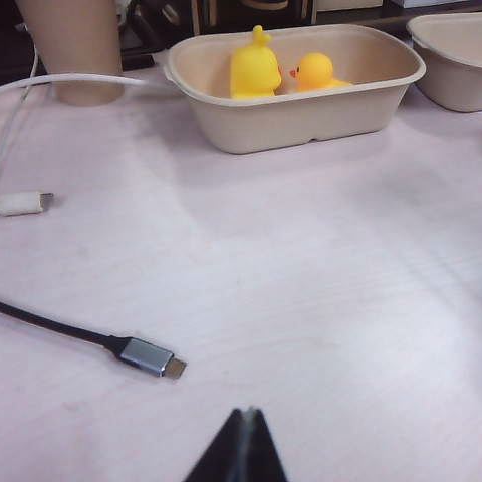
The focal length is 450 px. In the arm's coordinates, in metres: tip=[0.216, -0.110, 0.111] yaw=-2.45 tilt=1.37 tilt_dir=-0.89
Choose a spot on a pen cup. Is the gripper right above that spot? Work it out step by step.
Pen cup: pixel (72, 45)
Going straight down, the gripper lands: below the image
Gap right in the image ≈ -0.151 m
Gap up in the image ≈ 0.289 m
Image right, in the arm's axes = (cos(yaw), sin(yaw)) = (cos(-2.45), sin(-2.45)) = (-0.770, -0.638)
Image up, in the arm's axes = (-sin(yaw), cos(yaw)) = (0.638, -0.770)
Move = gap right × image right + gap up × image up = -0.151 × (-0.770, -0.638) + 0.289 × (0.638, -0.770) = (0.301, -0.126) m
Target = tip + move = (0.216, -0.110) + (0.301, -0.126) = (0.517, -0.236) m
Length of the move = √(0.301² + (-0.126)²) = 0.326 m
Lined up (within 0.02 m)? 0.326 ≥ 0.02, so no
